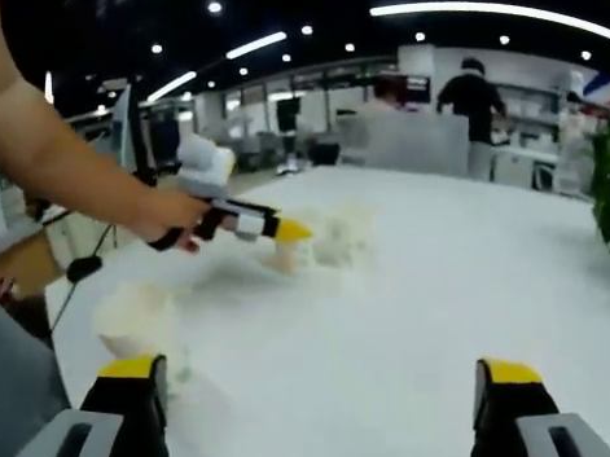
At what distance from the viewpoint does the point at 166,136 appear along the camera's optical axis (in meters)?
5.37

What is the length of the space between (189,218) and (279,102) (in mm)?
4933

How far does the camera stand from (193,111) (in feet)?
17.54

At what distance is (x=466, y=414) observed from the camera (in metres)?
0.16

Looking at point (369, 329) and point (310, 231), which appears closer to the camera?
point (369, 329)

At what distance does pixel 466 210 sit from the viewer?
2.006ft

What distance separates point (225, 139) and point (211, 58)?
1.85m

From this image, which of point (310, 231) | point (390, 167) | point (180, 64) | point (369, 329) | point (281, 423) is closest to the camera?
point (281, 423)

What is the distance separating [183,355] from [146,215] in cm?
17.3

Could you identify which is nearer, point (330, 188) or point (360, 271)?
point (360, 271)

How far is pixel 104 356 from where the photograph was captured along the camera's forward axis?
0.813 ft

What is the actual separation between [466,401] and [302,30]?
4.58m

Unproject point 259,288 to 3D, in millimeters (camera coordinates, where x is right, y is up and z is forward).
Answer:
(-65, -85, 382)

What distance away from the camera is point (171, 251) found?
527 millimetres

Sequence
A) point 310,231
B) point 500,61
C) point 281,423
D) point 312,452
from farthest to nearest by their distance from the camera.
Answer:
point 500,61 → point 310,231 → point 281,423 → point 312,452

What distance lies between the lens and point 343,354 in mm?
254

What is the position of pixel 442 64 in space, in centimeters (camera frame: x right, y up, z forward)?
(246.5, 306.0, 391.1)

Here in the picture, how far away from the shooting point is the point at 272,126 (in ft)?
18.83

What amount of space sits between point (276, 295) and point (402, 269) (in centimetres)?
19.0

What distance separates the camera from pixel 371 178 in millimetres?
997

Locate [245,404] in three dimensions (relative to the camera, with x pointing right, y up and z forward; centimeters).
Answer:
(-5.5, -15.5, 20.3)

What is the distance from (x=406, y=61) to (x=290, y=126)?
2.58 m
